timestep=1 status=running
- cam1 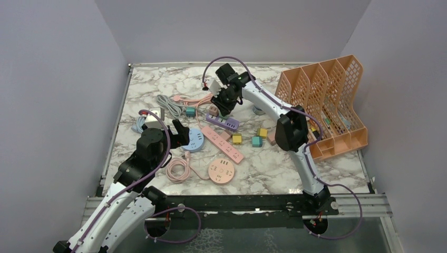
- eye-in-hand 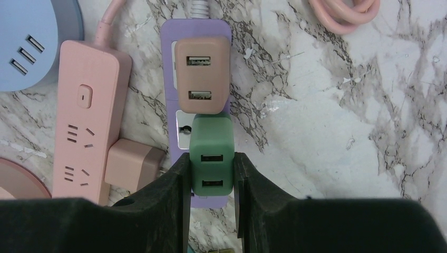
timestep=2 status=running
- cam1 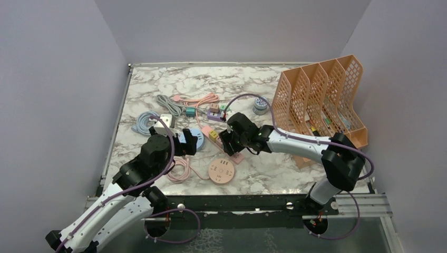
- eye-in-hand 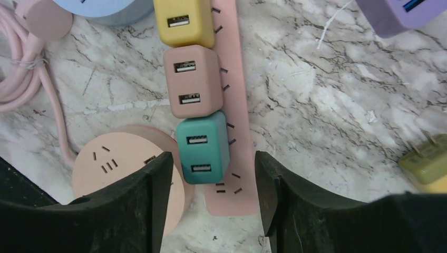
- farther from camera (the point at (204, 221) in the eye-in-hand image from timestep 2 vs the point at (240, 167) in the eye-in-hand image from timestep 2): The point at (204, 221) in the eye-in-hand image from timestep 2
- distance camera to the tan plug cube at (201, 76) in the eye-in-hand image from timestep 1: 11.8 cm
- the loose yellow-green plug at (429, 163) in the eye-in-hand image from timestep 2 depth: 16.5 cm
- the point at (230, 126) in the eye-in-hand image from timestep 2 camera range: 17.7 cm
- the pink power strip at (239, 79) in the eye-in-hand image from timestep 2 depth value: 16.9 cm
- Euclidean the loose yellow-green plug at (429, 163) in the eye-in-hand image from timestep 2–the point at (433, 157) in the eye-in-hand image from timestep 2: 0.7 cm
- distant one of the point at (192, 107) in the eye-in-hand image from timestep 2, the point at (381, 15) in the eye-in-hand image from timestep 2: The point at (381, 15) in the eye-in-hand image from timestep 2
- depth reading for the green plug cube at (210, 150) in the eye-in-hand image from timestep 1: 12.7 cm
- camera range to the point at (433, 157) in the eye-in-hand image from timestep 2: 16.8 cm
